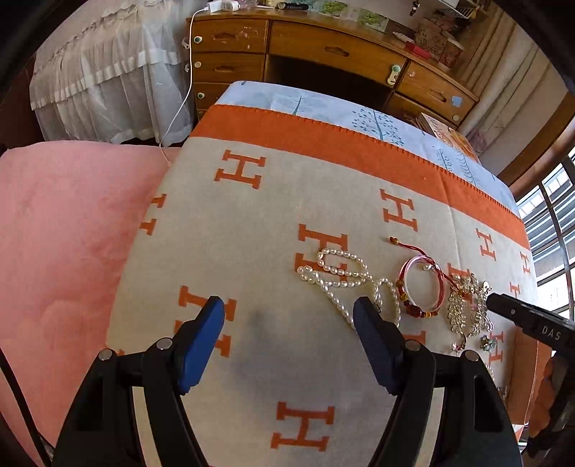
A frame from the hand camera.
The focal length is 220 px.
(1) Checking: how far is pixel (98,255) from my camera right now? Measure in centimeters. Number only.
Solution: 27.6
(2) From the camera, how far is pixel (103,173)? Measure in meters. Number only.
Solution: 0.339
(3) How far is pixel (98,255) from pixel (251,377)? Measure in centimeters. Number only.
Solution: 33.4
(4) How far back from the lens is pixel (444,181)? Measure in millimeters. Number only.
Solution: 257
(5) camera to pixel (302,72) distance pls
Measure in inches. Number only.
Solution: 26.1
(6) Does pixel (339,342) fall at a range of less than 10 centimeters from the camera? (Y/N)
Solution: N.
